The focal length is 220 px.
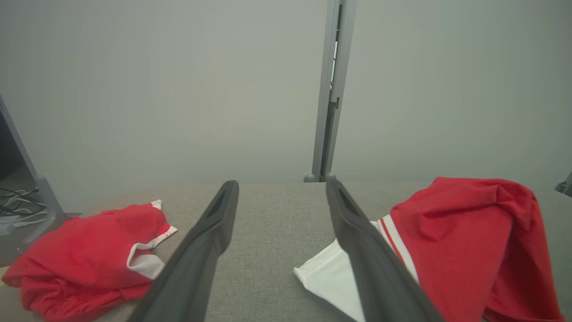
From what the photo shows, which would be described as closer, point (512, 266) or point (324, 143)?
point (512, 266)

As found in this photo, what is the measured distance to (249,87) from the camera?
633mm

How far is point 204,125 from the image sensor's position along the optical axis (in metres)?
0.680

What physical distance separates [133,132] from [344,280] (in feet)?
2.428

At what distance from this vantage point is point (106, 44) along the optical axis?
56.2 cm

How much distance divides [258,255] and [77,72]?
73.6cm

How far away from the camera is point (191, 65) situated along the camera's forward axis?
59.9 cm

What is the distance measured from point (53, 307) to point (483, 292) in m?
0.399

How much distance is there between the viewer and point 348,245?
78mm

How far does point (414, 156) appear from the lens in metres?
0.765

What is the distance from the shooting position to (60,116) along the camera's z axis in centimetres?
64.2

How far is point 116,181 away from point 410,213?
0.896m

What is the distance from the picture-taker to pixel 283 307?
0.227 metres

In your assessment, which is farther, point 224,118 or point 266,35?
point 224,118

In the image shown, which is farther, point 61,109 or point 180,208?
point 61,109

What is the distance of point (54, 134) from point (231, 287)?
2.736 ft

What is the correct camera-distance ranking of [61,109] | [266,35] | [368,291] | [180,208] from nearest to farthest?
[368,291] → [180,208] → [266,35] → [61,109]

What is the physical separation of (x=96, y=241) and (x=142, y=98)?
0.542 m

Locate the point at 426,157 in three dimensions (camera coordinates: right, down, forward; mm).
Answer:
(501, -50, 768)

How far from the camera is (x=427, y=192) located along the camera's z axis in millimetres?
280

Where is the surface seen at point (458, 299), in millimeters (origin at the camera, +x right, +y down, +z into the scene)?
(147, 109, 179)

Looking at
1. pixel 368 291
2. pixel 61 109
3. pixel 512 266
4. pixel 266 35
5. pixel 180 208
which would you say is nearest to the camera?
pixel 368 291

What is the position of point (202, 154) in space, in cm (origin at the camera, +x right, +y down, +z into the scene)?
(-27.4, -5.7, 72.3)
